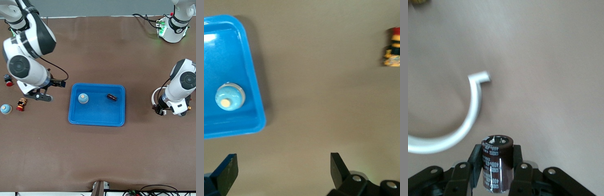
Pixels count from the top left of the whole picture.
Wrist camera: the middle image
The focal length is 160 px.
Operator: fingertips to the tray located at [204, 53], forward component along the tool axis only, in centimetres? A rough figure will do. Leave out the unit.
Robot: 20
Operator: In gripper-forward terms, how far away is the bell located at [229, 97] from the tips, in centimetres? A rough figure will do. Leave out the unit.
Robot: 19
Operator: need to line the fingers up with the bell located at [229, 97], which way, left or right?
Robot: left
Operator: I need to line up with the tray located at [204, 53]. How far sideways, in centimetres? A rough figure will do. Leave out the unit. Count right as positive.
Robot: -18
